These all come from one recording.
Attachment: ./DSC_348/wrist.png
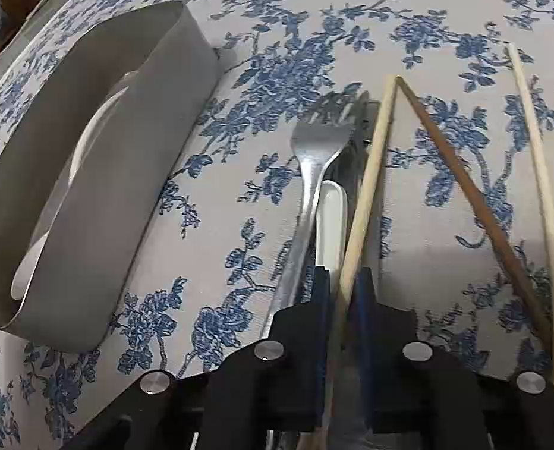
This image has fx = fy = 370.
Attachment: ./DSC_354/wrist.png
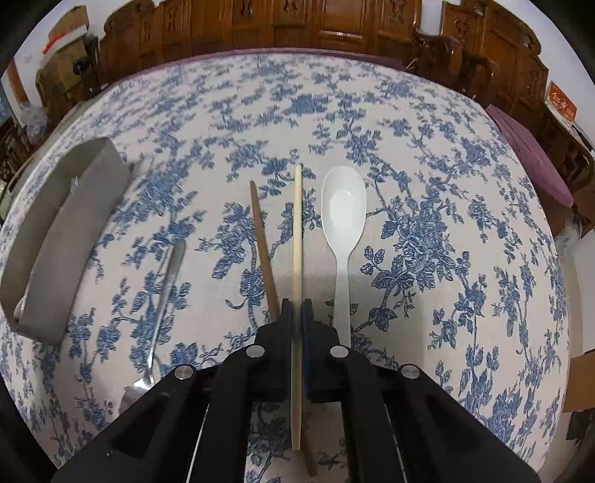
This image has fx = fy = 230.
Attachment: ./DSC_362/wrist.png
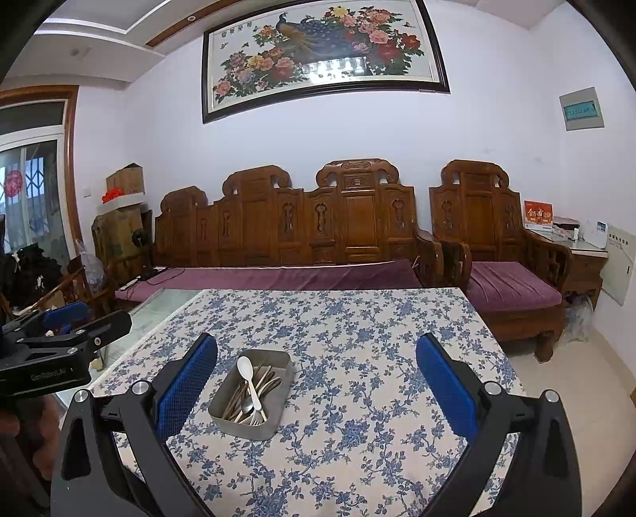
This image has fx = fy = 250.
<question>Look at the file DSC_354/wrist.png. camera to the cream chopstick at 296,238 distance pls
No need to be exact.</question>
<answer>It's about 15cm away.</answer>
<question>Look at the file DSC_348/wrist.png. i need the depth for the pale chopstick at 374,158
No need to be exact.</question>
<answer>The camera is 15cm from the pale chopstick at 374,158.</answer>
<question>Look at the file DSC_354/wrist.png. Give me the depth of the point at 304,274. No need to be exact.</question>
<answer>Around 14cm.</answer>
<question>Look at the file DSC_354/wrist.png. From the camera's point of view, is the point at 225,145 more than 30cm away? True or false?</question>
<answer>False.</answer>
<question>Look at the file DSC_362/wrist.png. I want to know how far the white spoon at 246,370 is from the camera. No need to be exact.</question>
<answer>48cm or so.</answer>
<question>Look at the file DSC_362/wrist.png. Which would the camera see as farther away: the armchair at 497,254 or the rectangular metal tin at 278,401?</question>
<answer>It would be the armchair.</answer>
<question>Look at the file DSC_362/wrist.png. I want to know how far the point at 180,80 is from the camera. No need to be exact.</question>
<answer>About 144cm from the camera.</answer>
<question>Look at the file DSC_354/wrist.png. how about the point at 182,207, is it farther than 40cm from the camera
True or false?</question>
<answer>False.</answer>
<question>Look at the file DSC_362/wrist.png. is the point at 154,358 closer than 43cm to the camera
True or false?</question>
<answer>False.</answer>
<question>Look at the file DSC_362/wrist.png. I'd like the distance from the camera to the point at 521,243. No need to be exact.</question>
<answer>120cm.</answer>
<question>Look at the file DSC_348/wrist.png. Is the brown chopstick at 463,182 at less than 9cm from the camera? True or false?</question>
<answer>False.</answer>
